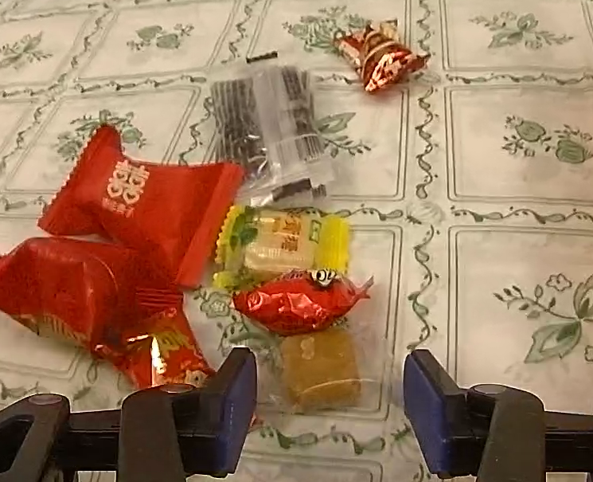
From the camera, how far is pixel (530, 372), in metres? Looks like 0.163 metres.
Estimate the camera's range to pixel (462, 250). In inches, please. It's 7.8 inches away.
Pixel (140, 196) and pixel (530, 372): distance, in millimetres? I'd say 139 millimetres.
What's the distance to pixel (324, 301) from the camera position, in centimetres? Depth: 17.0 centimetres.
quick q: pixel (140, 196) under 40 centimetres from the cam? Yes.
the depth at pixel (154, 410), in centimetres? It's 8.7 centimetres away.
